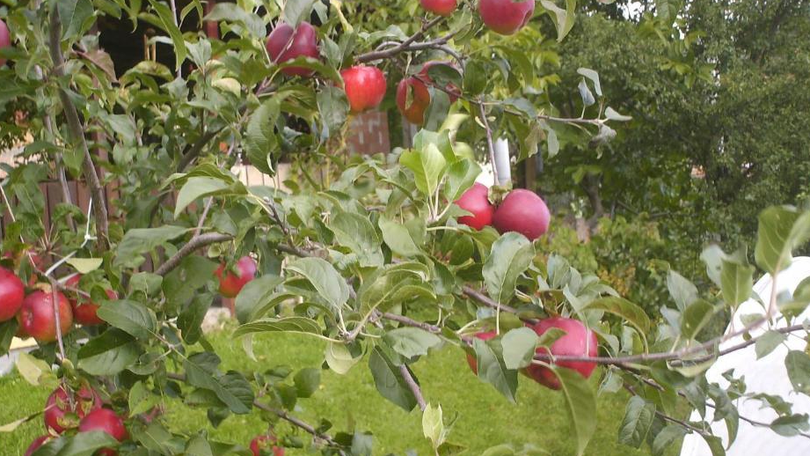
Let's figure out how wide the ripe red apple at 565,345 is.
~2.8 inches
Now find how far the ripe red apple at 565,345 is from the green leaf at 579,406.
~4.2 inches
